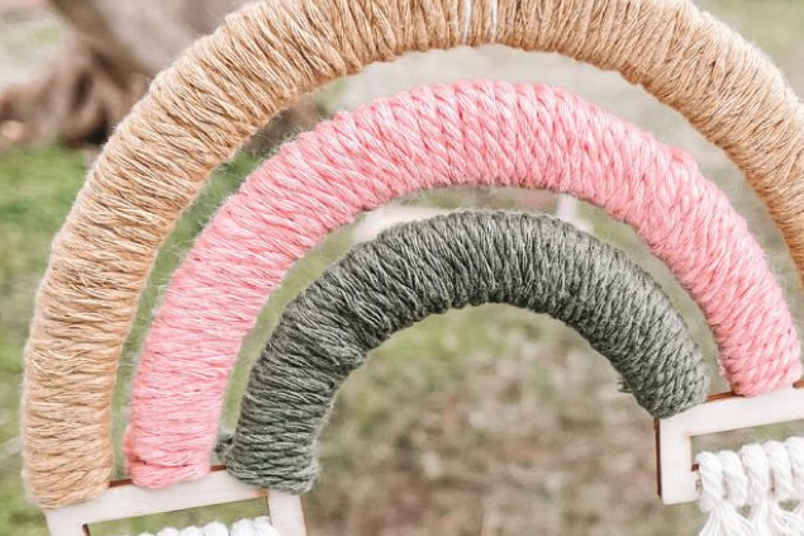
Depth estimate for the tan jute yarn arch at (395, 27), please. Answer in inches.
It's about 12.7 inches away.
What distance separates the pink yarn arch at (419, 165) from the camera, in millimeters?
331 millimeters.
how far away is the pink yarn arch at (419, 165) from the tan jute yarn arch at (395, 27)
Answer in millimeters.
Roughly 30 millimeters.
